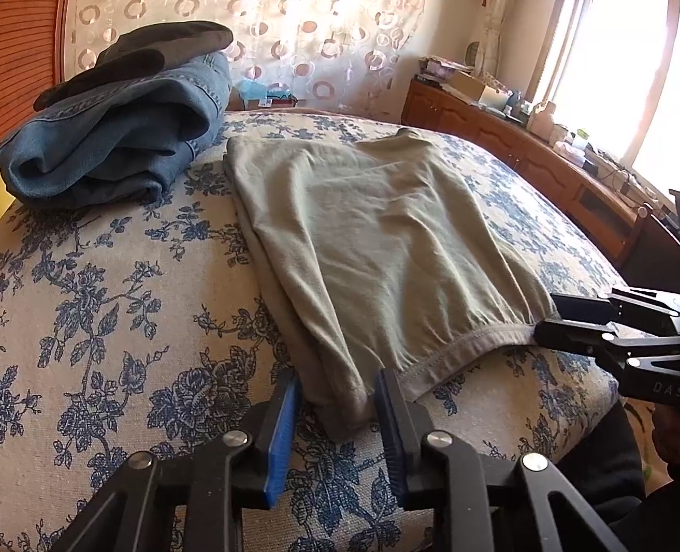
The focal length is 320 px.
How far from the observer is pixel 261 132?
342mm

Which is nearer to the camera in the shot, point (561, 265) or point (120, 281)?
point (120, 281)

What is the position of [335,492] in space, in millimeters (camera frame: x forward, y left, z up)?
(97, 2, -77)

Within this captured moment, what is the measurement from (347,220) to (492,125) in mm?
1716

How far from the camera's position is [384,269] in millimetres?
173

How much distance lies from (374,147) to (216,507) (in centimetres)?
33.8

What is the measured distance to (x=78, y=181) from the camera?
161 mm

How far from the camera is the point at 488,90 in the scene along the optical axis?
151.6cm

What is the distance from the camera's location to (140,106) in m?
0.152

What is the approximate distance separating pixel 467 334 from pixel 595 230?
1.389 m

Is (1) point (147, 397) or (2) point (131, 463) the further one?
(1) point (147, 397)

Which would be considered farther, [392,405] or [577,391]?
[577,391]

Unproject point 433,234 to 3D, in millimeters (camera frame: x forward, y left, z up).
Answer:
(200, -60, 28)

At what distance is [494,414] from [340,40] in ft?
7.314

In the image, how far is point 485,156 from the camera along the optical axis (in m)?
0.496

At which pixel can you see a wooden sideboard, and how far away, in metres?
[528,146], 1.305 metres

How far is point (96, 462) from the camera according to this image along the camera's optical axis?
0.262 ft

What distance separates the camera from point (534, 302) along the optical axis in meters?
0.186
